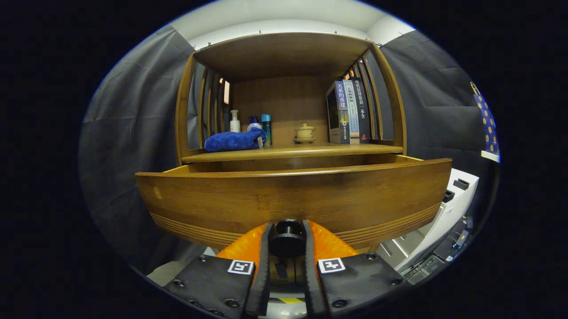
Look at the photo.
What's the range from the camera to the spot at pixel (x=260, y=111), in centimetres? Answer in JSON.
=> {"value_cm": 67.2}
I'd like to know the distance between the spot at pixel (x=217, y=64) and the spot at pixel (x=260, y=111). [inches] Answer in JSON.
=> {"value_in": 13.9}
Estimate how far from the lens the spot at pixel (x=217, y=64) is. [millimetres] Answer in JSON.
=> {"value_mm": 384}
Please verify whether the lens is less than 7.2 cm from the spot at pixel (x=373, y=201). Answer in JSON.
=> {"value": false}
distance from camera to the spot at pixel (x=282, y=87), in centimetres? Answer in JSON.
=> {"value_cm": 63.4}
